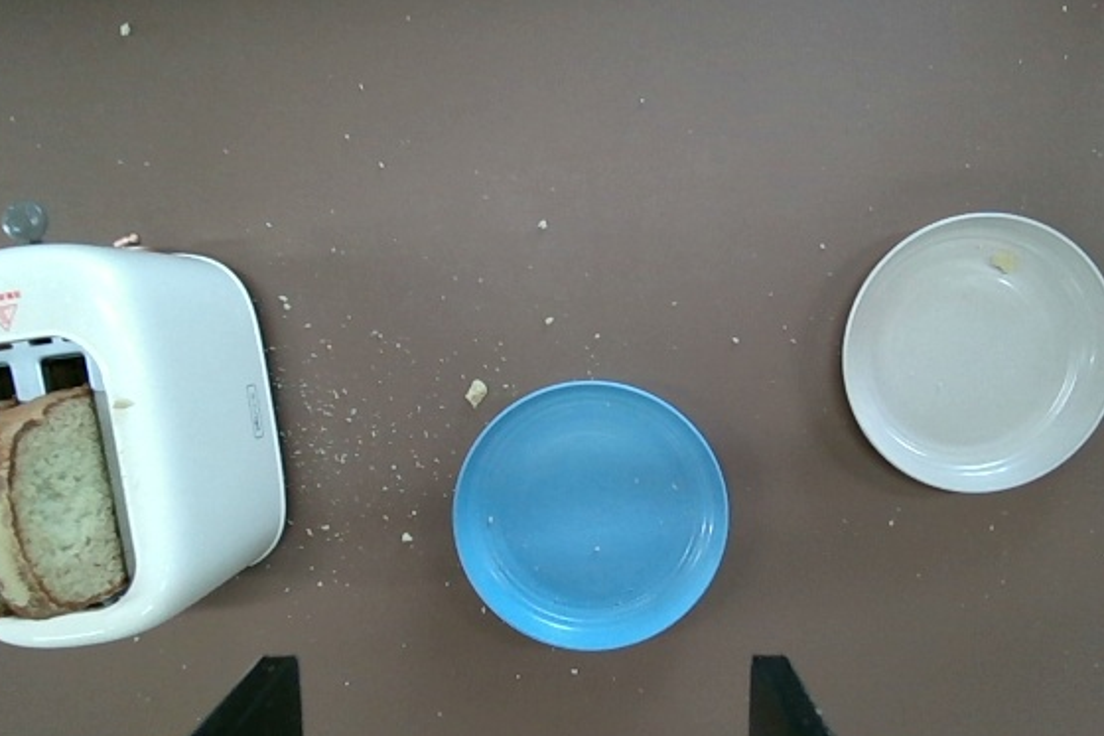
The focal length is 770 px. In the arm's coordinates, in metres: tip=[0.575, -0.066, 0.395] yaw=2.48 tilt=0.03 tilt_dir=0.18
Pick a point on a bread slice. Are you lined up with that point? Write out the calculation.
Bread slice: pixel (46, 527)
Where the gripper would land: (575, 408)
Error right in the picture ≈ -0.250 m
Error up in the picture ≈ -0.025 m
Picture right, in the arm's axes = (cos(yaw), sin(yaw)) = (cos(2.48), sin(2.48)) = (-0.789, 0.614)
Picture up, in the arm's axes = (-sin(yaw), cos(yaw)) = (-0.614, -0.789)
Move = error right × picture right + error up × picture up = -0.250 × (-0.789, 0.614) + (-0.025) × (-0.614, -0.789) = (0.213, -0.134) m
New position = tip + move = (0.575, -0.066) + (0.213, -0.134) = (0.788, -0.200) m
Distance to move = √(0.213² + (-0.134)²) = 0.252 m
Lined up (within 0.02 m)? 0.252 ≥ 0.02, so no
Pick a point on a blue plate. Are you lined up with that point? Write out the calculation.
Blue plate: pixel (590, 517)
Where the gripper would land: (575, 408)
Error right in the picture ≈ 0.010 m
Error up in the picture ≈ -0.082 m
Picture right, in the arm's axes = (cos(yaw), sin(yaw)) = (cos(2.48), sin(2.48)) = (-0.789, 0.614)
Picture up, in the arm's axes = (-sin(yaw), cos(yaw)) = (-0.614, -0.789)
Move = error right × picture right + error up × picture up = 0.010 × (-0.789, 0.614) + (-0.082) × (-0.614, -0.789) = (0.042, 0.071) m
New position = tip + move = (0.575, -0.066) + (0.042, 0.071) = (0.617, 0.005) m
Distance to move = √(0.042² + 0.071²) = 0.082 m
Lined up (within 0.02 m)? 0.082 ≥ 0.02, so no
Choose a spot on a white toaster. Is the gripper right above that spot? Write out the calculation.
White toaster: pixel (150, 326)
Where the gripper would land: (575, 408)
Error right in the picture ≈ -0.230 m
Error up in the picture ≈ 0.069 m
Picture right, in the arm's axes = (cos(yaw), sin(yaw)) = (cos(2.48), sin(2.48)) = (-0.789, 0.614)
Picture up, in the arm's axes = (-sin(yaw), cos(yaw)) = (-0.614, -0.789)
Move = error right × picture right + error up × picture up = -0.230 × (-0.789, 0.614) + 0.069 × (-0.614, -0.789) = (0.139, -0.196) m
New position = tip + move = (0.575, -0.066) + (0.139, -0.196) = (0.714, -0.262) m
Distance to move = √(0.139² + (-0.196)²) = 0.240 m
Lined up (within 0.02 m)? 0.240 ≥ 0.02, so no
